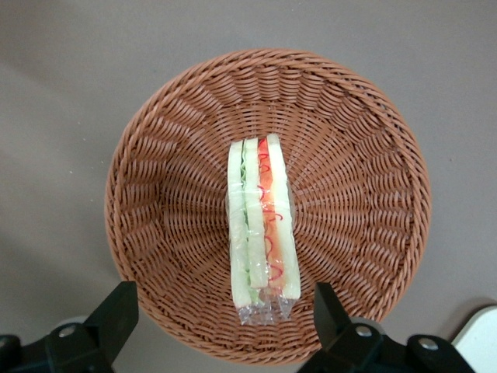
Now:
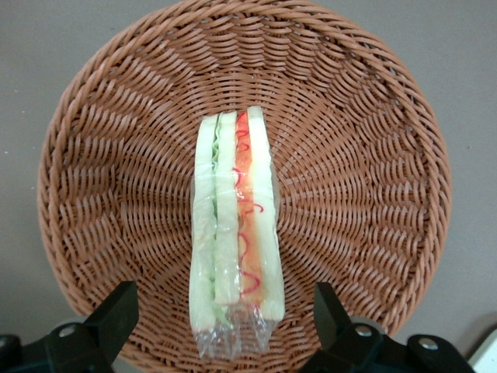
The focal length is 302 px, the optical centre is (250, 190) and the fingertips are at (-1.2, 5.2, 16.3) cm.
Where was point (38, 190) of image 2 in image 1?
[105, 203]
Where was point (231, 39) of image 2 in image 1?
[253, 81]
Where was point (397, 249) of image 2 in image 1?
[389, 246]
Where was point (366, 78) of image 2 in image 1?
[361, 110]
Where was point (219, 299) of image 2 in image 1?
[254, 284]
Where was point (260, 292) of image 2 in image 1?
[283, 279]
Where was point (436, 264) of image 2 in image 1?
[420, 258]
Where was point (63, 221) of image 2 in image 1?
[123, 227]
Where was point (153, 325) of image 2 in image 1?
[192, 309]
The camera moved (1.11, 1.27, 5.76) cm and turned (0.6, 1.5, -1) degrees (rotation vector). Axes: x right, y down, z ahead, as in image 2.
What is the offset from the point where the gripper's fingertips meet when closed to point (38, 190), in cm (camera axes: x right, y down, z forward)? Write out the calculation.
Match in image 1: (105, 203)
Lens distortion: small
Corrected for the turn = (105, 203) rotated by (-0.6, -1.5, 1) degrees = (95, 204)
Parallax in x = 95 - 38 = 57 px
Pixels from centre = 95 - 250 = -155 px
Depth = (focal length * move right - pixels from centre * move ahead) / parallax = (302 * 1.11 - (-155) * 5.76) / 57 = (335.22 - (-892.8)) / 57 = 1228.02 / 57 = 21.5 cm
Right of the camera = (x - centre x) * depth / focal length = (38 - 250) * 21.5 / 302 = -15.1 cm
Down from the camera = (y - centre y) * depth / focal length = (190 - 190) * 21.5 / 302 = 0.0 cm
Offset = (right, down, depth) - fingertips = (-15.1, 0.0, 21.5) - (-1.2, 5.2, 16.3) = (-13.9, -5.2, 5.2) cm
Between the fingers? no
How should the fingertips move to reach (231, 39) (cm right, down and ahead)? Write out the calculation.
Match in image 1: (253, 81)
Lens distortion: small
Corrected for the turn = (253, 81) rotated by (-0.6, -1.5, 1) degrees = (247, 85)
Parallax in y = 85 - 39 = 46 px
Pixels from centre = 85 - 190 = -105 px
Depth = (focal length * move down - pixels from centre * move ahead) / parallax = (302 * 1.27 - (-105) * 5.76) / 46 = (383.54 - (-604.8)) / 46 = 988.34 / 46 = 21.5 cm
Right of the camera = (x - centre x) * depth / focal length = (231 - 250) * 21.5 / 302 = -1.4 cm
Down from the camera = (y - centre y) * depth / focal length = (39 - 190) * 21.5 / 302 = -10.8 cm
Offset = (right, down, depth) - fingertips = (-1.4, -10.8, 21.5) - (-1.2, 5.2, 16.3) = (-0.2, -16.0, 5.2) cm
Between the fingers? no
